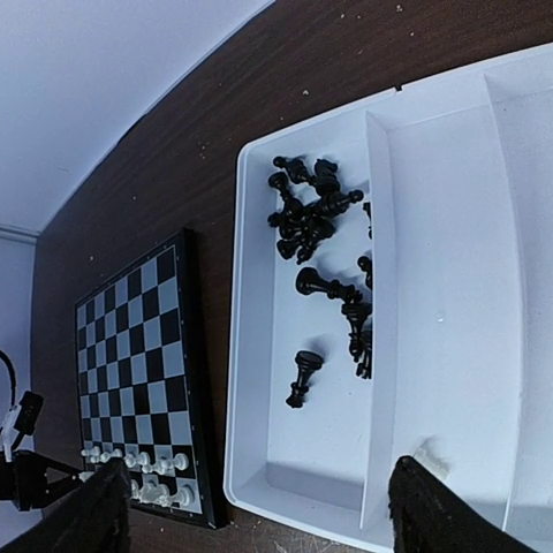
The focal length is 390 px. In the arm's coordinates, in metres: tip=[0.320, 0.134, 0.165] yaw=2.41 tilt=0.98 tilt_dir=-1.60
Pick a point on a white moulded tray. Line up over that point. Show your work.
White moulded tray: at (483, 164)
Spot straight below the gripper: (443, 417)
Offset right in the picture ≈ 0.047 m
Offset up in the picture ≈ 0.143 m
Picture right, in the arm's axes = (cos(yaw), sin(yaw)) = (cos(2.41), sin(2.41)) = (-0.744, 0.668)
Picture up, in the arm's axes = (-sin(yaw), cos(yaw)) = (-0.668, -0.744)
Move = offset right × picture right + offset up × picture up = 0.047 × (-0.744, 0.668) + 0.143 × (-0.668, -0.744) = (-0.130, -0.075) m
Target = tip + move = (0.320, 0.134) + (-0.130, -0.075) = (0.190, 0.059) m
Length of the move = √((-0.130)² + (-0.075)²) = 0.150 m
Lined up already (within 0.02 m)? 0.150 ≥ 0.02, so no
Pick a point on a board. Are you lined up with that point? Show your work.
Board: at (142, 373)
Spot straight below the gripper: (443, 417)
Offset right in the picture ≈ -0.295 m
Offset up in the picture ≈ 0.035 m
Picture right, in the arm's axes = (cos(yaw), sin(yaw)) = (cos(2.41), sin(2.41)) = (-0.744, 0.668)
Picture up, in the arm's axes = (-sin(yaw), cos(yaw)) = (-0.668, -0.744)
Move = offset right × picture right + offset up × picture up = -0.295 × (-0.744, 0.668) + 0.035 × (-0.668, -0.744) = (0.196, -0.223) m
Target = tip + move = (0.320, 0.134) + (0.196, -0.223) = (0.516, -0.089) m
Length of the move = √(0.196² + (-0.223)²) = 0.297 m
Lined up (within 0.02 m)? 0.297 ≥ 0.02, so no
